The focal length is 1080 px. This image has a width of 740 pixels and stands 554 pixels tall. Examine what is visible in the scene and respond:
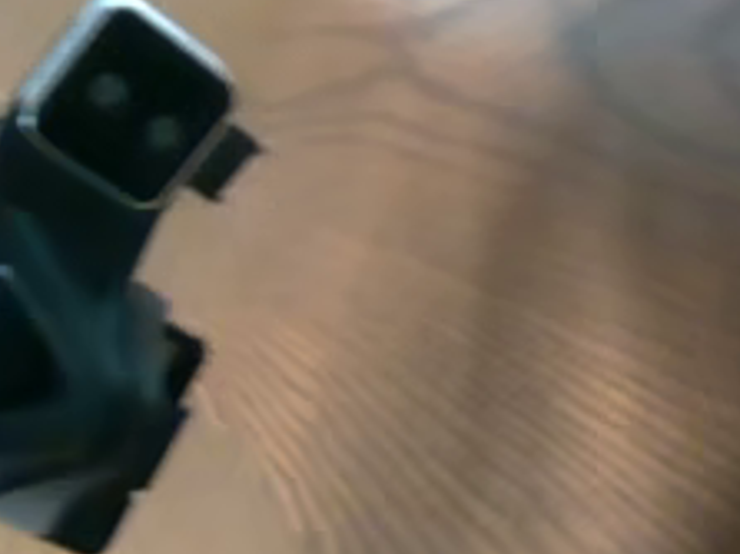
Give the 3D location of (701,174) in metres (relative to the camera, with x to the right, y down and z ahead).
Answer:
(0.107, -0.033, 0.346)

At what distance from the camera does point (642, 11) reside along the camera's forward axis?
1.347 ft

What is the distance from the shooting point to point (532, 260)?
42.0 centimetres

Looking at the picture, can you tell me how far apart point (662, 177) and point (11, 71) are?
1.982 feet

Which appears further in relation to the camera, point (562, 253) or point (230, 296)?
point (230, 296)

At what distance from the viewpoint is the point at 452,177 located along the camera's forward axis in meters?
0.506

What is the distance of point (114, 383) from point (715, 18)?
0.836 feet

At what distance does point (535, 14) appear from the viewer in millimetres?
491

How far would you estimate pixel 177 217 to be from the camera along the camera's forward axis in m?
0.979

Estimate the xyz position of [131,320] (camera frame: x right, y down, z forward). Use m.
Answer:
(-0.057, 0.010, 0.259)

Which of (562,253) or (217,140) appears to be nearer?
(217,140)

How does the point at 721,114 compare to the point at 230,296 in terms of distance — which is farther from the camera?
the point at 230,296

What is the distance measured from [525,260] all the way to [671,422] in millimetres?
120

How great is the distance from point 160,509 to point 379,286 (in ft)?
0.931

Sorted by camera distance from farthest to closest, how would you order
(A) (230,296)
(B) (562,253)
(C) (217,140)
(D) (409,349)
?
(A) (230,296) > (D) (409,349) > (B) (562,253) > (C) (217,140)

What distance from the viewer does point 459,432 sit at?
42.3 centimetres

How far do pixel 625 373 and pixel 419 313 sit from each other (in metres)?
0.156

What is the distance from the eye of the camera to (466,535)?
1.292ft

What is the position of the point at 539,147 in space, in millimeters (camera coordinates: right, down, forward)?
(70, -53, 445)

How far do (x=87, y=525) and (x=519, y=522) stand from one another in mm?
156

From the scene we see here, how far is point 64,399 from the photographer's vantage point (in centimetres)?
21.3

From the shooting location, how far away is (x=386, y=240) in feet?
1.800

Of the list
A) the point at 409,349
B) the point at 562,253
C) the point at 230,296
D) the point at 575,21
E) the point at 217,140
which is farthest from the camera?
the point at 230,296
